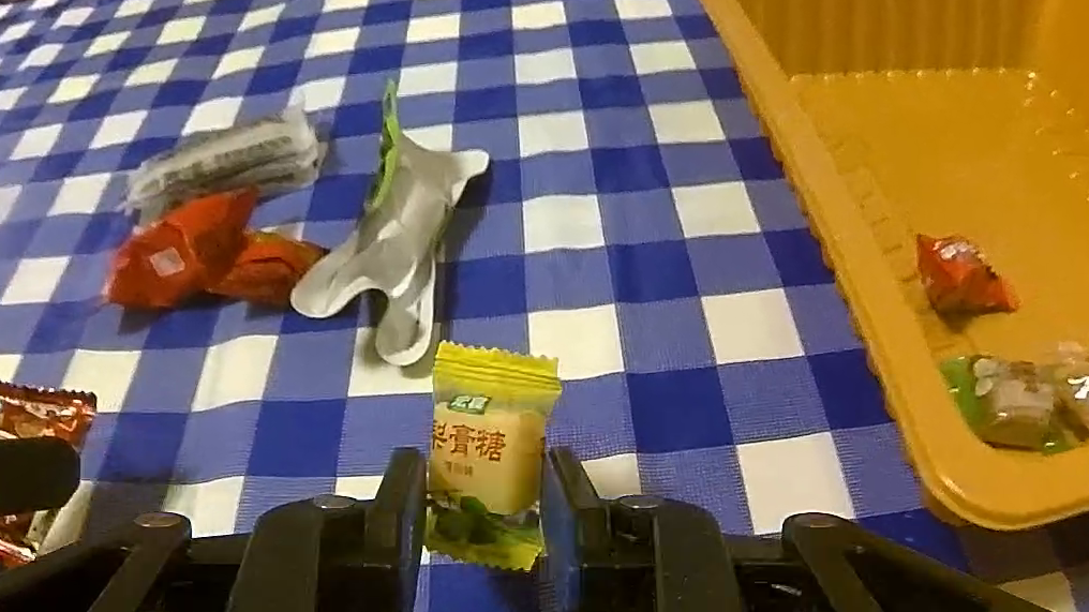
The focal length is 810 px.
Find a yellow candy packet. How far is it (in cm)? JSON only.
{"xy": [493, 397], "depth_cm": 14.4}
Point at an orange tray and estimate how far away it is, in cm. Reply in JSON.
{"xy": [975, 83], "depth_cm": 31.7}
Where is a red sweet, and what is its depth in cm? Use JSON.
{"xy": [957, 275], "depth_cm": 21.2}
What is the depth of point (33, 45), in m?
0.49
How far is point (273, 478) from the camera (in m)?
0.22
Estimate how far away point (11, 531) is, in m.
0.17
